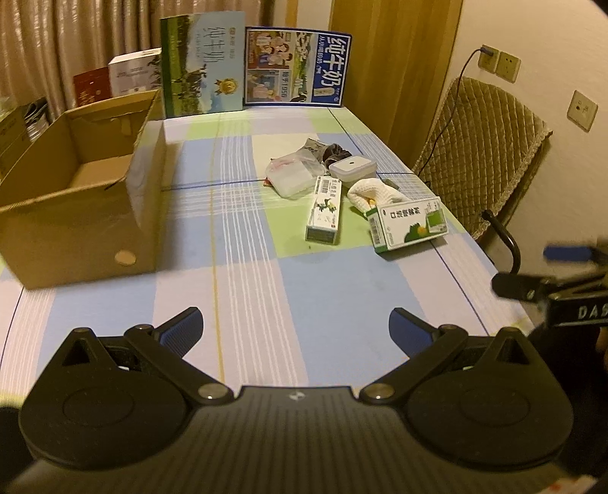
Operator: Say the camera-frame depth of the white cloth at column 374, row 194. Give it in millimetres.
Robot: 397 millimetres.
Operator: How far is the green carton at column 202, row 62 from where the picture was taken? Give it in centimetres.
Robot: 56 centimetres.
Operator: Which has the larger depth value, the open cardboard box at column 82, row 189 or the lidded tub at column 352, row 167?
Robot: The lidded tub.
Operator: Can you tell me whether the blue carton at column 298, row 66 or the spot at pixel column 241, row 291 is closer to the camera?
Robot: The spot at pixel column 241, row 291.
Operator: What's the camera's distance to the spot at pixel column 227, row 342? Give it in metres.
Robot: 0.26 metres.
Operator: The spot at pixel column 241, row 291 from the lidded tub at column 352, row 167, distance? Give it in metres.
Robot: 0.26 metres.
